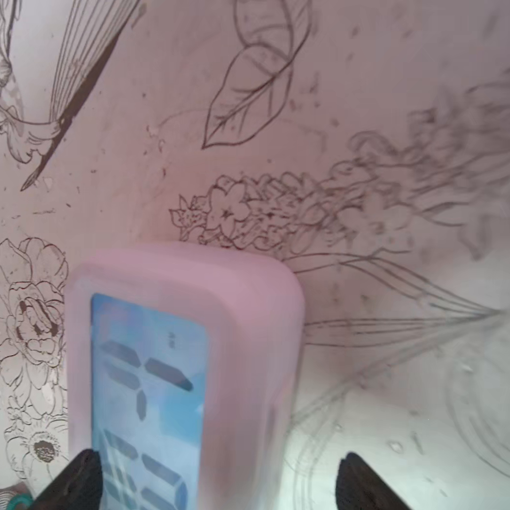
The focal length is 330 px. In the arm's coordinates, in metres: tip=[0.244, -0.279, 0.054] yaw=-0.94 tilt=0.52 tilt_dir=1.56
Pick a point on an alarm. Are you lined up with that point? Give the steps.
Alarm: at (202, 502)
Going straight down, the gripper lands at: (220, 470)
Offset right in the picture ≈ -0.004 m
Offset up in the picture ≈ -0.008 m
Picture right, in the arm's axes = (cos(yaw), sin(yaw)) = (cos(-0.94), sin(-0.94)) = (0.590, -0.808)
Picture up, in the arm's axes = (-sin(yaw), cos(yaw)) = (0.808, 0.590)
Move = offset right × picture right + offset up × picture up = -0.004 × (0.590, -0.808) + (-0.008) × (0.808, 0.590) = (-0.009, -0.001) m
New position = tip + move = (0.244, -0.279) + (-0.009, -0.001) = (0.235, -0.280) m
Length of the move = √((-0.009)² + (-0.001)²) = 0.009 m
Lined up (within 0.02 m)? 0.009 < 0.02, so yes
